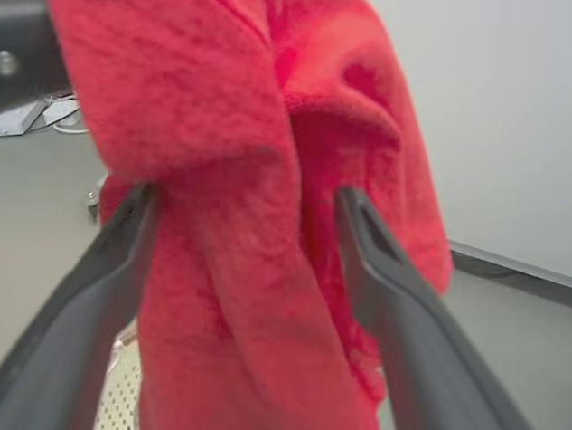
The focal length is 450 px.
Q: distance from the spot at (14, 174) to the spot at (37, 271)? Give it in metres.
A: 0.347 m
Q: I need to know: is the spot at (187, 272) nearer the camera than the spot at (37, 271) is?
A: Yes
Q: Quick check: how far is the spot at (456, 16) from the spot at (507, 115)? Give it in metres.
A: 0.150 m
Q: Estimate the camera's range to the spot at (14, 174). Give it in metres.
A: 0.999 m
